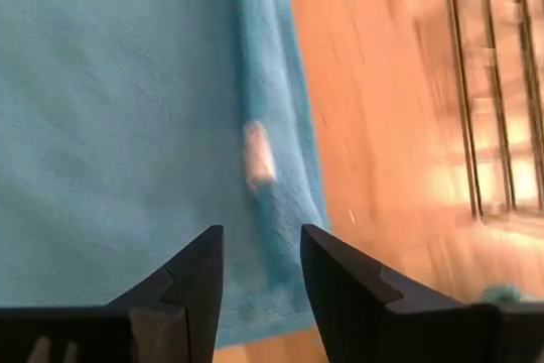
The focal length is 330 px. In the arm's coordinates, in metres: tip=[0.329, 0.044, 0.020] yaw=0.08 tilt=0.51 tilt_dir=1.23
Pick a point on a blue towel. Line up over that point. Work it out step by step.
Blue towel: at (85, 100)
Spot straight below the gripper: (244, 233)
Error right in the picture: about -0.066 m
Error up in the picture: about 0.052 m
Picture right, in the arm's axes = (cos(yaw), sin(yaw)) = (cos(0.08), sin(0.08)) = (0.997, 0.080)
Picture up, in the arm's axes = (-sin(yaw), cos(yaw)) = (-0.080, 0.997)
Move = error right * picture right + error up * picture up = -0.066 * (0.997, 0.080) + 0.052 * (-0.080, 0.997) = (-0.070, 0.047) m
New position = tip + move = (0.329, 0.044) + (-0.070, 0.047) = (0.259, 0.091) m
Distance to move = sqrt((-0.070)^2 + 0.047^2) = 0.084 m
Already lined up (within 0.02 m)? 0.084 >= 0.02, so no
